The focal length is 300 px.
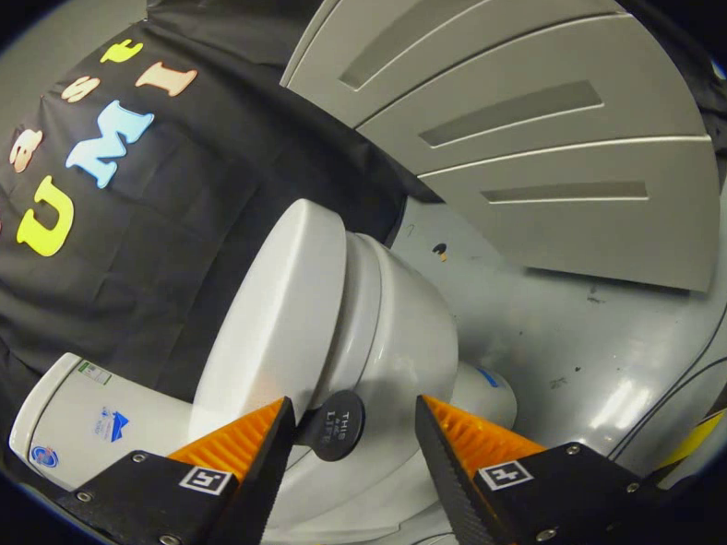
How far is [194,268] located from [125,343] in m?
0.423

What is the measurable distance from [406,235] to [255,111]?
815 mm

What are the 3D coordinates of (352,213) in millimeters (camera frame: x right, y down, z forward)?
(-40, -259, 1136)

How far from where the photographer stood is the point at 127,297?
0.810 meters

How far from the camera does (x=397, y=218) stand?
1216mm

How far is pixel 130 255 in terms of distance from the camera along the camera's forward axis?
0.811 metres

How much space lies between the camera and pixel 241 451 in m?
0.086

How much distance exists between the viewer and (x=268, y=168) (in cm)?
99.0

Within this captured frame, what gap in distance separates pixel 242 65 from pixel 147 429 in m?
1.313

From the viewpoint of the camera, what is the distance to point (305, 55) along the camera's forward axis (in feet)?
0.847

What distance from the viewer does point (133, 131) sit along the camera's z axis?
76.1 cm

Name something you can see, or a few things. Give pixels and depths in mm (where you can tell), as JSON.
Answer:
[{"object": "tank", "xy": [82, 421]}, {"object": "yellow-and-black striped strip", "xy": [719, 410]}, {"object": "glossy grey floor", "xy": [590, 337], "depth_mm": 388}]

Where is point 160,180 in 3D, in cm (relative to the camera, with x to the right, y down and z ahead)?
(-70.8, -37.2, 83.6)

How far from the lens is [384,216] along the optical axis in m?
1.193

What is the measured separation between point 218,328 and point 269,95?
1.014 metres

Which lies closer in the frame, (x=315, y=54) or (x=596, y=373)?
(x=315, y=54)

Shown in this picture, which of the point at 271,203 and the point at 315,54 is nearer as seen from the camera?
the point at 315,54
